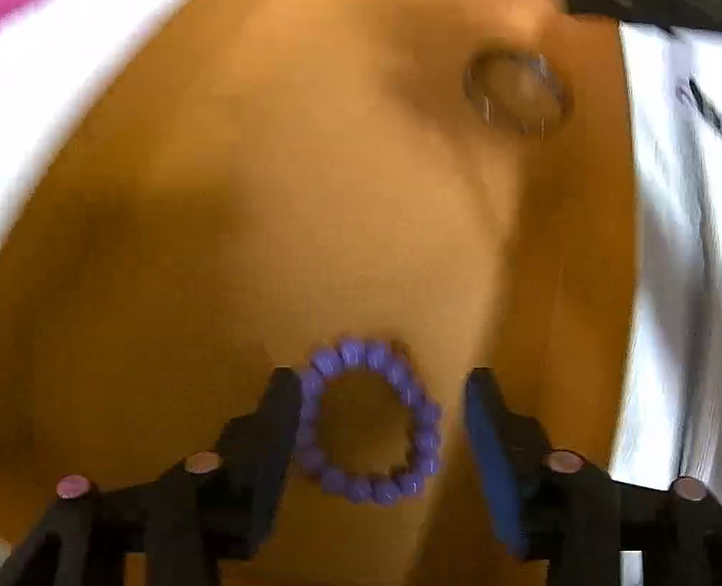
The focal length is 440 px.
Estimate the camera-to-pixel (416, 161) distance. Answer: 180 millimetres
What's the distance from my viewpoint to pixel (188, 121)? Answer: 176 millimetres
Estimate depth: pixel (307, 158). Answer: 174 millimetres
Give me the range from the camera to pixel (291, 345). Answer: 148 millimetres
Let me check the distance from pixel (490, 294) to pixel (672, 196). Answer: 146 millimetres
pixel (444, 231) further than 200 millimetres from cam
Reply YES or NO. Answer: NO
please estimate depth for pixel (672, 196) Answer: 204 millimetres
